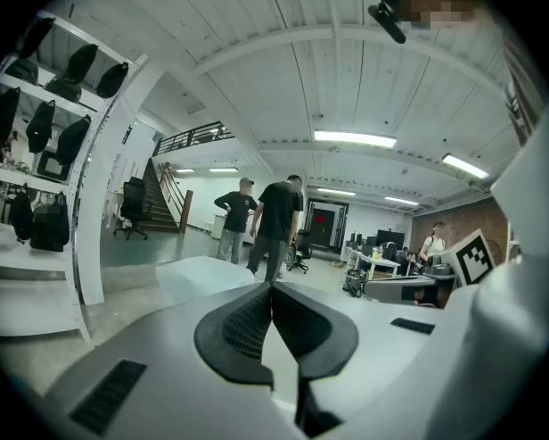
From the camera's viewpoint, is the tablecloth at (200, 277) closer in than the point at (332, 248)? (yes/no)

Yes

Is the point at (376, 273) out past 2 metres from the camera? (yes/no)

Yes

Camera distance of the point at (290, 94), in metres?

The point at (290, 94) sits about 1.507 metres away.

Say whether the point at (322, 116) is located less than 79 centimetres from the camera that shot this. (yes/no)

No

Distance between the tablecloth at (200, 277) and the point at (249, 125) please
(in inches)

Roughly 108.9 inches.

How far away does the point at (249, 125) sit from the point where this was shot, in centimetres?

That's 234.8 centimetres.

